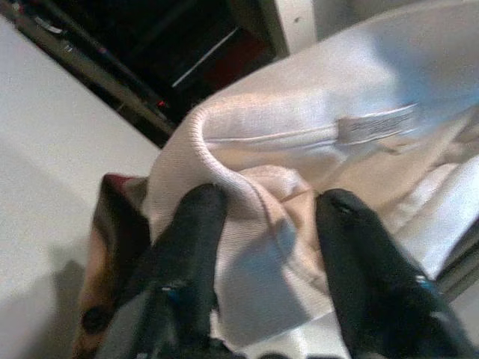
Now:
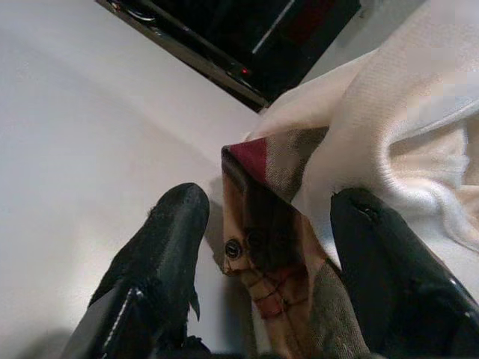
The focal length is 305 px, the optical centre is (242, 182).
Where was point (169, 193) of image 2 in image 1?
on the gripper
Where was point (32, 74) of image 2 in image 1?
out of view
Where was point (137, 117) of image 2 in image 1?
[7, 161]
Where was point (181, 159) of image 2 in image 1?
[59, 216]
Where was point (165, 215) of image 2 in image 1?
on the gripper
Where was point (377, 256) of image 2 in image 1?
on the gripper
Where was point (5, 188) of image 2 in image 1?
out of view
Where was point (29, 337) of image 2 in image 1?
out of view
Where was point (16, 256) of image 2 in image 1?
out of view
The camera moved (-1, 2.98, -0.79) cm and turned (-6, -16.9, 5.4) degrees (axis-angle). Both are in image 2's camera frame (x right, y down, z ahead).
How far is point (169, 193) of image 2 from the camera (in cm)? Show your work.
Same point in image 1: it moves with the camera, so can't triangulate
Estimated depth ≈ 9.6 cm
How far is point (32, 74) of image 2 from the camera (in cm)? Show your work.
Same point in image 1: out of view, so can't triangulate
Estimated depth ≈ 21.6 cm
